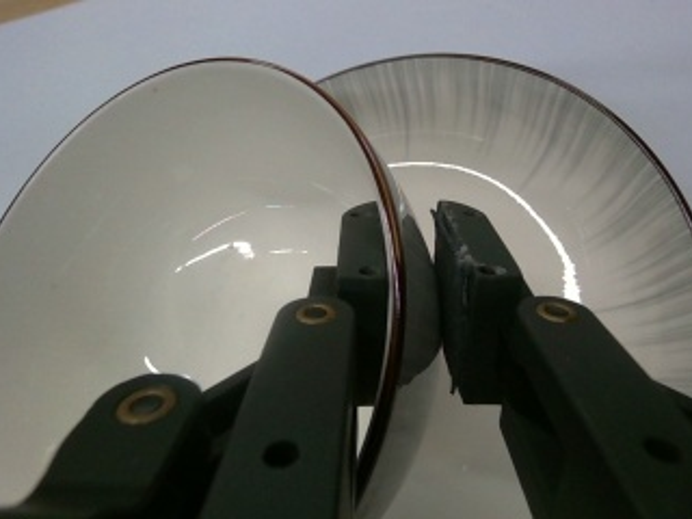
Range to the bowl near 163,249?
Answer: about 186 millimetres
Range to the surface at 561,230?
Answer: about 139 millimetres
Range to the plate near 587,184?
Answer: about 132 millimetres
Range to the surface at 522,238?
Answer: about 144 millimetres
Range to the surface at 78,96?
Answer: about 321 millimetres
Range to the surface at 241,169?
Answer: about 171 millimetres
